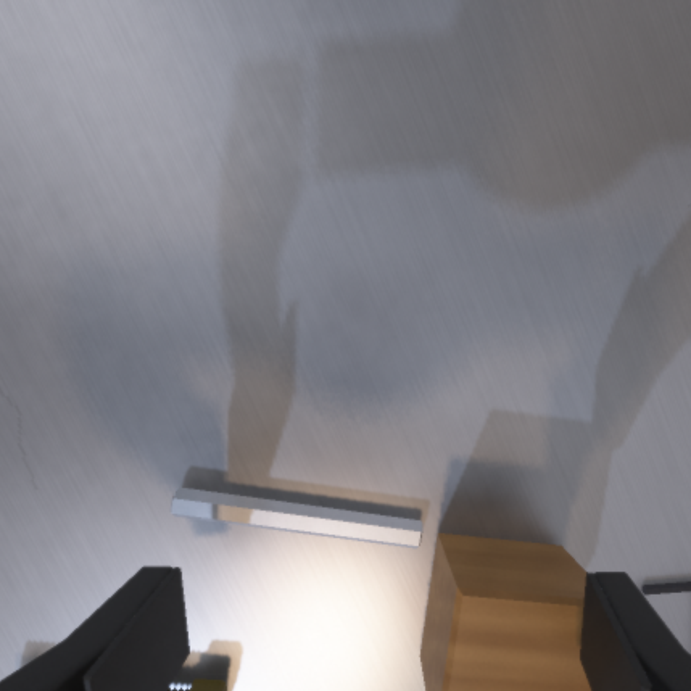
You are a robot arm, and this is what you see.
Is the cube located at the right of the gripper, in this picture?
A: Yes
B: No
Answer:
A
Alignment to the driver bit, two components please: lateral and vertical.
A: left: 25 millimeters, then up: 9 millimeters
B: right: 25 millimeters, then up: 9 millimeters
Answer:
A
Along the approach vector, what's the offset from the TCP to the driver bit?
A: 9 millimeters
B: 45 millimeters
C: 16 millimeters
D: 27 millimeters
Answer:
D
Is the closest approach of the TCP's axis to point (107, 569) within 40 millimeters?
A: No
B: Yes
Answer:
A
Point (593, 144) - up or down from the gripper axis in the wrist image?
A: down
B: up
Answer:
B
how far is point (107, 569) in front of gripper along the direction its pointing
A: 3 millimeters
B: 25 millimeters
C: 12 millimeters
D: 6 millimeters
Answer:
B
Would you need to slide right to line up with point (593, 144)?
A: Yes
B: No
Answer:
A
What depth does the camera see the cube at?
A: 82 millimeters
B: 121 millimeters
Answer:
B
